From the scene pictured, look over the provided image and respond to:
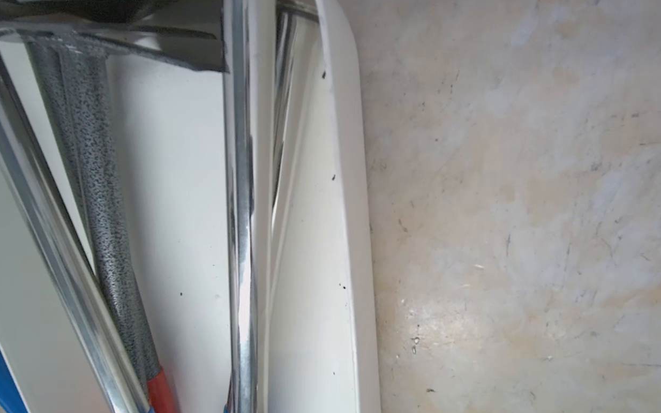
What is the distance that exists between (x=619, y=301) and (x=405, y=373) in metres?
0.127

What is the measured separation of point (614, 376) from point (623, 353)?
0.049 feet

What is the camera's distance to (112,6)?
18.6 cm

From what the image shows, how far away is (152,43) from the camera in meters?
0.197

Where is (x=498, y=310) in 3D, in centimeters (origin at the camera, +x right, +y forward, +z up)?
(9.8, 20.7, -5.7)

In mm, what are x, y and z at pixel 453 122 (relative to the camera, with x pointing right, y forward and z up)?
(64, 192, 39)

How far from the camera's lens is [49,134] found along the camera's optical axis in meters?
0.253

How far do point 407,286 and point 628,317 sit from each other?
0.114m

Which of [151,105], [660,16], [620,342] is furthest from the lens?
[151,105]

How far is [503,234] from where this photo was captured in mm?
197

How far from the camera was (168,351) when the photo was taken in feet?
0.934

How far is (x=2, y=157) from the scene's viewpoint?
198 mm

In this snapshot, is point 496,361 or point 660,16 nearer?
point 660,16

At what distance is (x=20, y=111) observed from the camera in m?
0.202

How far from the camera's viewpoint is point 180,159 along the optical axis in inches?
9.42

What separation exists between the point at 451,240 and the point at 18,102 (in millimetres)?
250

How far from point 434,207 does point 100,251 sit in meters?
0.205

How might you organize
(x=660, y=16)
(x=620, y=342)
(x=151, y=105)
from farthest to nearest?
(x=151, y=105), (x=620, y=342), (x=660, y=16)

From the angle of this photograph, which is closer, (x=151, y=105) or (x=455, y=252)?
(x=455, y=252)

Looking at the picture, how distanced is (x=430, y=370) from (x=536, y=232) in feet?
0.343

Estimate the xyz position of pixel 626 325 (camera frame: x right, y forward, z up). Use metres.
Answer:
(0.157, 0.187, -0.059)

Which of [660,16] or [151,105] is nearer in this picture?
[660,16]

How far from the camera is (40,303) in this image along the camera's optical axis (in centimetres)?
24.7
